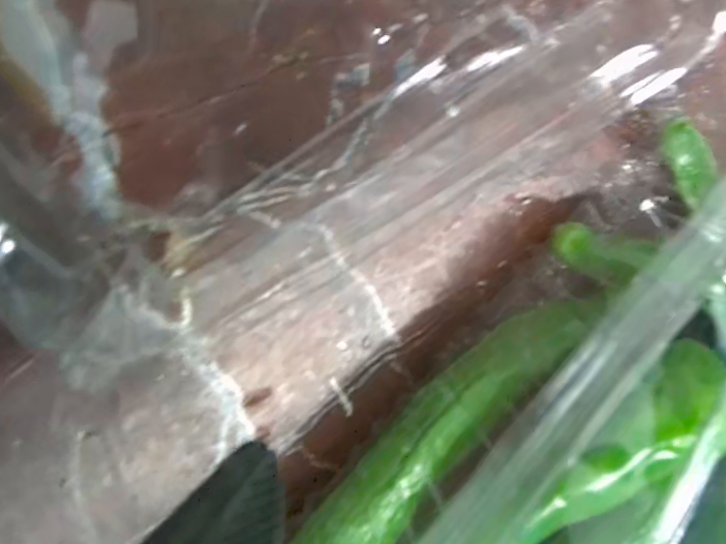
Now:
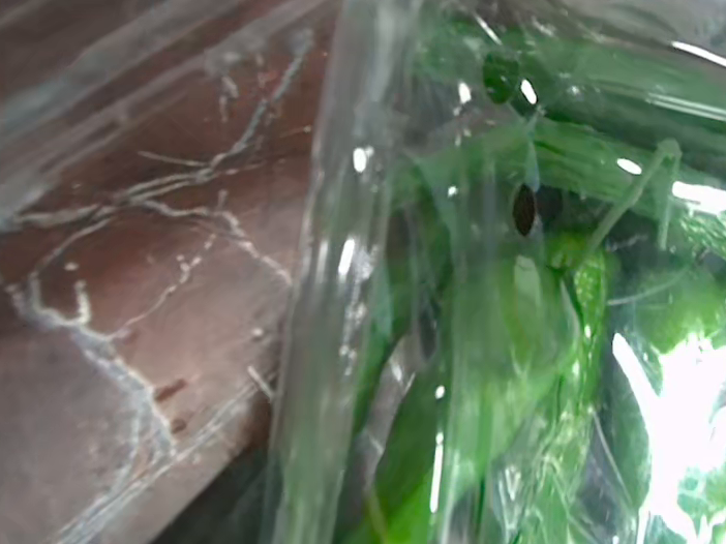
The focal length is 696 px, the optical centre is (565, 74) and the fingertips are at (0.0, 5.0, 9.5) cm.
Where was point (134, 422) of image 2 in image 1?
[223, 427]
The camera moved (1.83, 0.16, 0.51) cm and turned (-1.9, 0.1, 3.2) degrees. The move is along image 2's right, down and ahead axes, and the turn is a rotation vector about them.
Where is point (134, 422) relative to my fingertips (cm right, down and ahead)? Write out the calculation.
Same point in image 1: (223, 427)
Lens distortion: small
Corrected for the turn = (223, 427) rotated by (1.9, -0.1, -3.2) degrees = (246, 417)
Disparity in x = 246 - 134 = 112 px
Pixels from centre = 246 - 565 = -319 px
Depth = (focal length * move right - pixels from centre * move ahead) / disparity = (696 * 1.83 - (-319) * 0.51) / 112 = (1273.68 - (-162.69)) / 112 = 1436.37 / 112 = 12.8 cm
Right of the camera: about -7.9 cm
Down from the camera: about 6.0 cm
From the fingertips = (right, down, depth) - fingertips = (-7.9, 6.0, 12.8) - (0.0, 5.0, 9.5) = (-7.9, 1.0, 3.3) cm
Between the fingers? no
